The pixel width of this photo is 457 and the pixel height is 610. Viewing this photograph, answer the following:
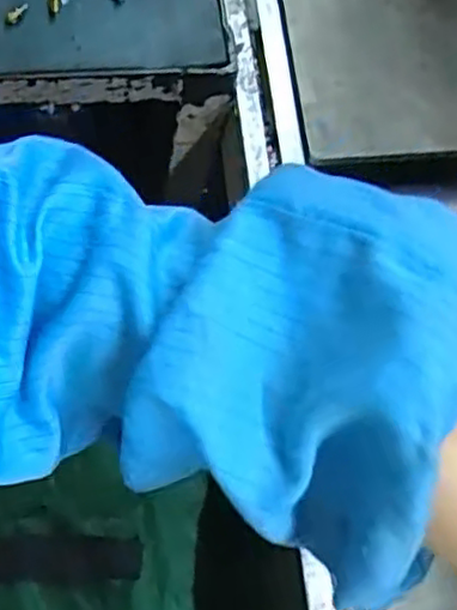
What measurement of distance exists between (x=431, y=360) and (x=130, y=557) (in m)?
0.39

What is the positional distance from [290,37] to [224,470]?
0.39 meters

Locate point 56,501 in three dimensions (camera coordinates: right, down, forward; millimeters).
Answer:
(-114, 129, 476)

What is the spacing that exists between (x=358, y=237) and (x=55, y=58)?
1.052ft

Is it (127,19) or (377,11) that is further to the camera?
(377,11)

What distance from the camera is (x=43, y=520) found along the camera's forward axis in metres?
0.46

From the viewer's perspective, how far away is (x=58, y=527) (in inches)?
18.57

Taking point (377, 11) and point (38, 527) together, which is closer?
point (38, 527)

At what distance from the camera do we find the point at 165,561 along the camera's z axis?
55.1cm

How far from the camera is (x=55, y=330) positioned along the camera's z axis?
0.23m

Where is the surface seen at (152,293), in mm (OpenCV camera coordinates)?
(-24, -4, 224)

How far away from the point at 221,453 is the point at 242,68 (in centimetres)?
35.2

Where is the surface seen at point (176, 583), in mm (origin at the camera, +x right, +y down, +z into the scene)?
(-41, 205, 554)

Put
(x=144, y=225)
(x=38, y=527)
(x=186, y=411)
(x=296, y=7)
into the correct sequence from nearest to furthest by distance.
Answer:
1. (x=186, y=411)
2. (x=144, y=225)
3. (x=38, y=527)
4. (x=296, y=7)

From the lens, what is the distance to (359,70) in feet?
1.70

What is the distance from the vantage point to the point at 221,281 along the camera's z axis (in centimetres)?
21.8

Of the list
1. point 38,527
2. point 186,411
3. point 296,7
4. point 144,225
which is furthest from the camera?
point 296,7

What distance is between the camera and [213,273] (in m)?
0.22

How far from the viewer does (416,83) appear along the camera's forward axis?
0.52 meters

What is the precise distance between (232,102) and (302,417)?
1.100 feet

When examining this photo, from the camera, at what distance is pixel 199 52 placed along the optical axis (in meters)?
0.47

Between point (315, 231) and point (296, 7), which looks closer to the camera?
point (315, 231)

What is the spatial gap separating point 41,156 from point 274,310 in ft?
0.33
